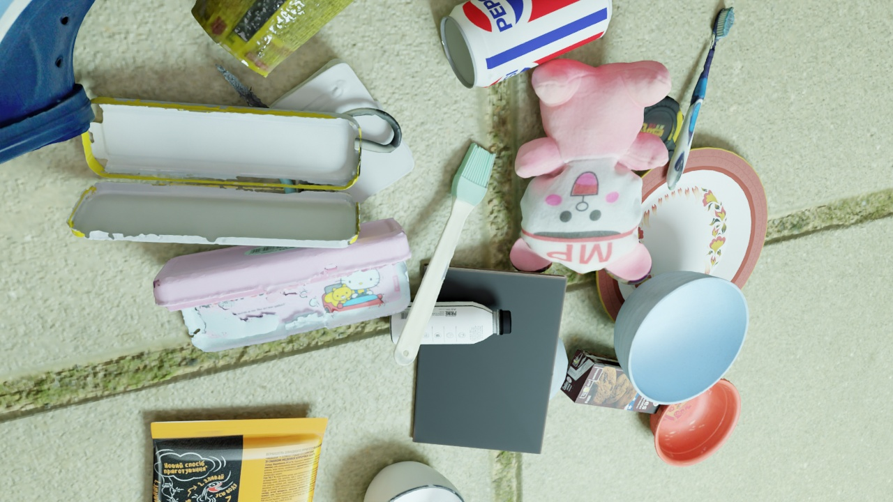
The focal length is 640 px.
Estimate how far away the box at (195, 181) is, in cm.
47.7
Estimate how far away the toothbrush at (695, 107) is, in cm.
64.9
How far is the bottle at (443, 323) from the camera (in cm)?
62.0
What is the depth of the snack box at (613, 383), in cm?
75.3
